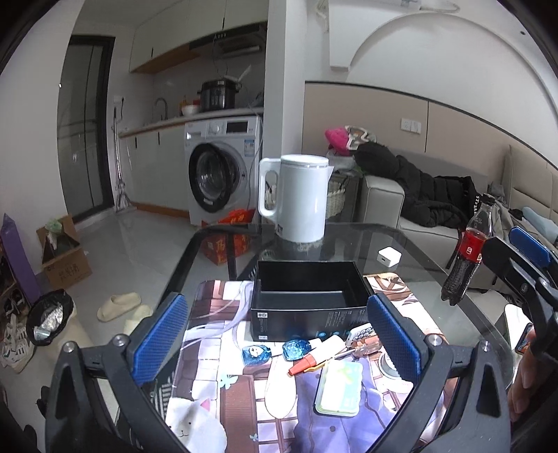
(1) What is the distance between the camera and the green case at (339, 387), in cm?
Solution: 20.3
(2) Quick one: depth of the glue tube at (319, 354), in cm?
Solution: 24.8
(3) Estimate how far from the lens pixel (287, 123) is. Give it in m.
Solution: 1.247
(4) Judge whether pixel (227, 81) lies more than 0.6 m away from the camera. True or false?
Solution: True
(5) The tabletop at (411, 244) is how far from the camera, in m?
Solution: 0.591
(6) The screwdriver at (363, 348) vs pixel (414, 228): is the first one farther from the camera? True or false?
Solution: False
